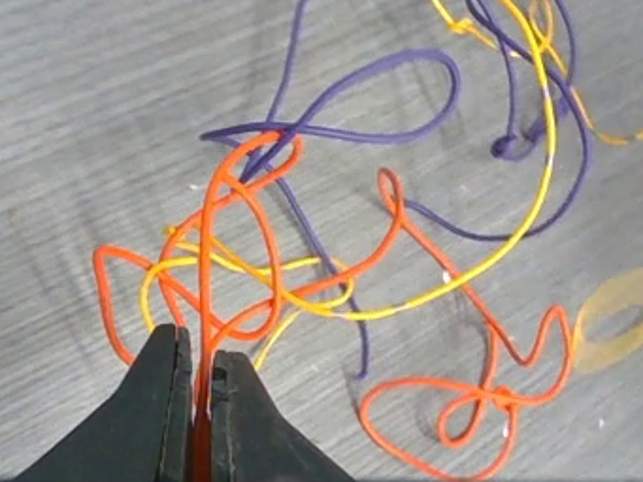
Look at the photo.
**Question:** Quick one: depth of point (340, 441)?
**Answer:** 255mm

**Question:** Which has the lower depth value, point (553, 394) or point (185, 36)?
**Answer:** Point (185, 36)

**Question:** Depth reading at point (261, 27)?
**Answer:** 234mm

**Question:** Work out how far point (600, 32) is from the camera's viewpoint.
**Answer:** 313mm

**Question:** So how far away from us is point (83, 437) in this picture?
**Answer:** 93mm

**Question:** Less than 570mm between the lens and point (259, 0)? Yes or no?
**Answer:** Yes

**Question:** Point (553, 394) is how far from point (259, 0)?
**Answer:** 176mm

